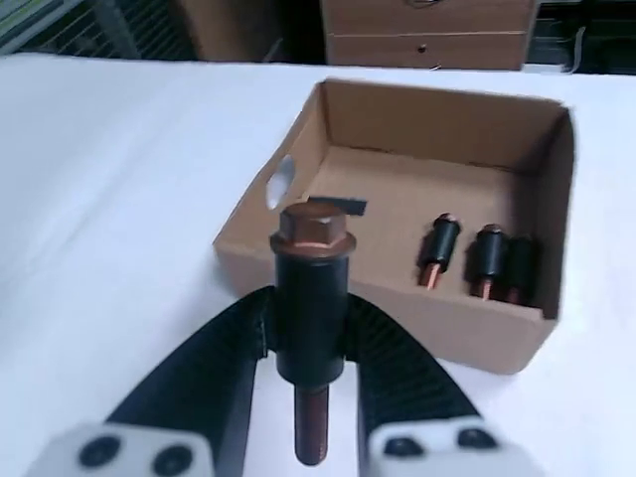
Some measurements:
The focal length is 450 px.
camera to point (203,320) longer than camera to point (314,286)? Reply YES or NO. Answer: YES
Give the depth of point (235,51) relative to the camera. Round it. Reply in plain English. Answer: Looking through the camera, point (235,51) is about 54 inches away.
Could you estimate how far point (48,384) is from the camera? Round it. Reply in plain English. Answer: Point (48,384) has a depth from the camera of 12 inches.
Length of the straight line joining point (314,286) and point (101,339)? Round it. Reply in plain English. Answer: As the crow flies, point (314,286) to point (101,339) is 10 inches.
How far does point (533,411) lie from the point of view of this shot? Round it. Reply in plain English. Answer: The depth of point (533,411) is 10 inches.
How far away from the viewer does point (101,339) sit? Round it. Reply in plain English. Answer: Looking through the camera, point (101,339) is about 12 inches away.
distance camera point (488,285)
Round it. Reply in plain English. Answer: The camera sees point (488,285) at a depth of 11 inches.
